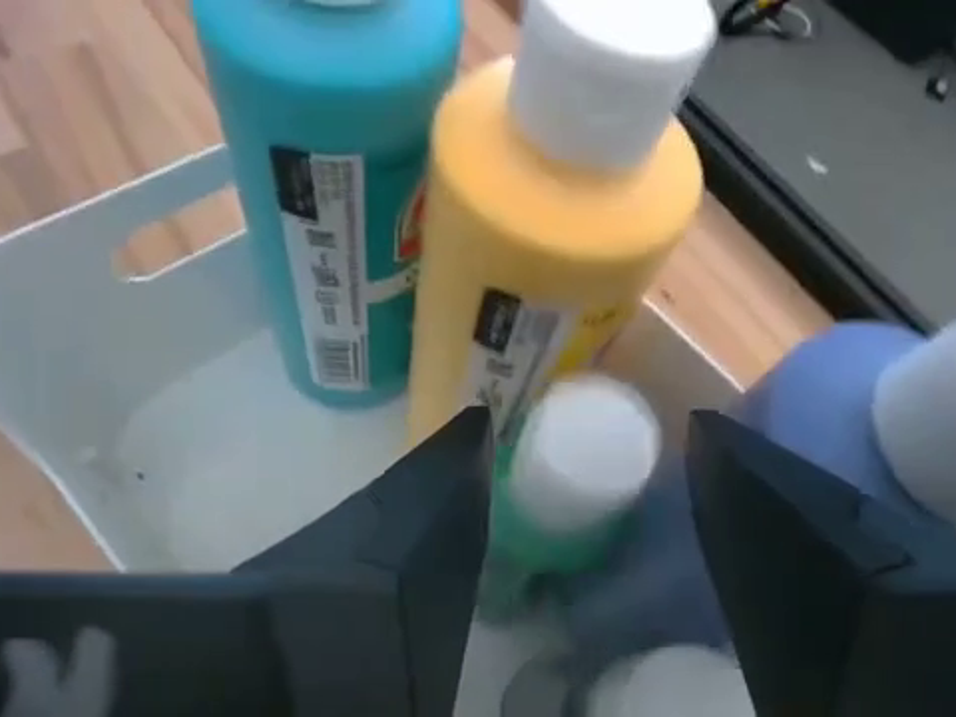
Operator: How far are you from the white cap at (580,443)? Measure from the fingertips. Give it in mm.
Robot: 11 millimetres.
